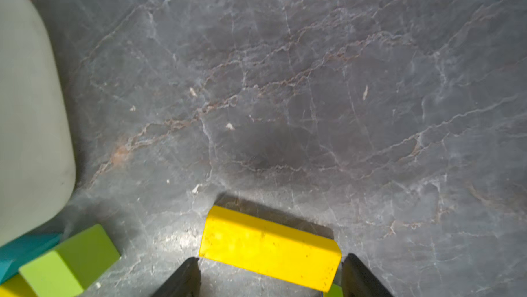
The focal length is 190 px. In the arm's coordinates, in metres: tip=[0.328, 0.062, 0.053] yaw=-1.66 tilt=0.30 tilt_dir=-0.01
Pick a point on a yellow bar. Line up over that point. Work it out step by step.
Yellow bar: at (248, 242)
Where the gripper would land: (270, 239)
Offset right in the image ≈ -0.014 m
Offset up in the image ≈ -0.002 m
Image right, in the arm's axes = (cos(yaw), sin(yaw)) = (cos(-1.66), sin(-1.66)) = (-0.089, -0.996)
Image up, in the arm's axes = (-sin(yaw), cos(yaw)) = (0.996, -0.089)
Move = offset right · image right + offset up · image up = -0.014 · (-0.089, -0.996) + (-0.002) · (0.996, -0.089) = (-0.001, 0.014) m
Target = tip + move = (0.328, 0.062) + (-0.001, 0.014) = (0.327, 0.076) m
Length of the move = √((-0.001)² + 0.014²) = 0.014 m
Lined up before the move (within 0.02 m)? 0.014 < 0.02, so yes
